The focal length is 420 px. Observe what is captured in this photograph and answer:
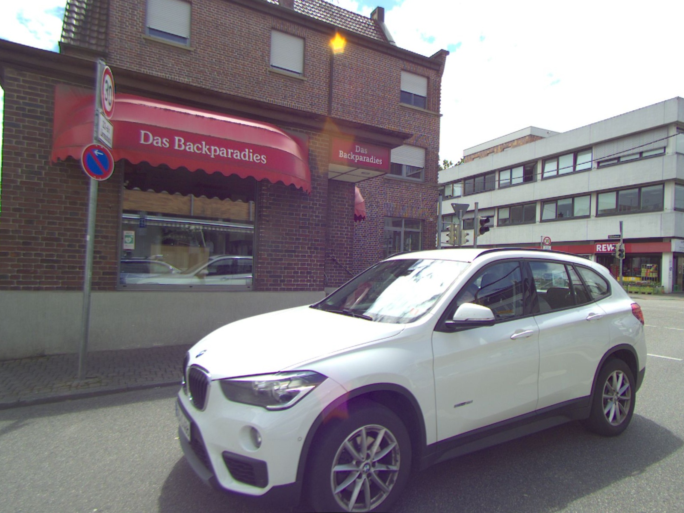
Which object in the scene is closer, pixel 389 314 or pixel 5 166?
pixel 389 314

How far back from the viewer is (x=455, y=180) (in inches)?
1914

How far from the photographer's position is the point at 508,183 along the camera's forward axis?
133 feet

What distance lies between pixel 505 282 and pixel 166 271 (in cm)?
622

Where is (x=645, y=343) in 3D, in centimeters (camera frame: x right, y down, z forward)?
(301, 83, 411)

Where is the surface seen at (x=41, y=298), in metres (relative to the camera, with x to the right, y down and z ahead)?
(-4.27, 0.57, 6.06)

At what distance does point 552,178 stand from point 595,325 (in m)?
36.0

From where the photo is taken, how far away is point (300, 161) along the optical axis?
282 inches

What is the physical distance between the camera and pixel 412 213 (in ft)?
57.7

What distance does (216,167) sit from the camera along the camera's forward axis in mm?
7409

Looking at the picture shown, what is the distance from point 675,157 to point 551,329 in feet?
105

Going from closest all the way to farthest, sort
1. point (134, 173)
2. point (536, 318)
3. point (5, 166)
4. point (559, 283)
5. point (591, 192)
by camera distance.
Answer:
1. point (536, 318)
2. point (559, 283)
3. point (5, 166)
4. point (134, 173)
5. point (591, 192)

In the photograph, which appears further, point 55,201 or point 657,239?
point 657,239

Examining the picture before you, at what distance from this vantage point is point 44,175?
20.1 ft

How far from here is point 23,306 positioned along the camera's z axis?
235 inches

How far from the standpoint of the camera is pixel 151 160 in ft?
19.0

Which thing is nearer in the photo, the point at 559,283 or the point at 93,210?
the point at 559,283

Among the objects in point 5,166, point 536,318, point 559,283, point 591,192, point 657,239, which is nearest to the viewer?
point 536,318

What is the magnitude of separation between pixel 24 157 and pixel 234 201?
8.07 m

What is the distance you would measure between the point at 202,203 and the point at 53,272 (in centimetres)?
1139

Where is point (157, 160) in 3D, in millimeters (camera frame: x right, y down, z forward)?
(-2539, -1279, 5854)

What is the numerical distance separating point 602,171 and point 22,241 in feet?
116

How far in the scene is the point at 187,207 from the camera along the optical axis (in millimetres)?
17667
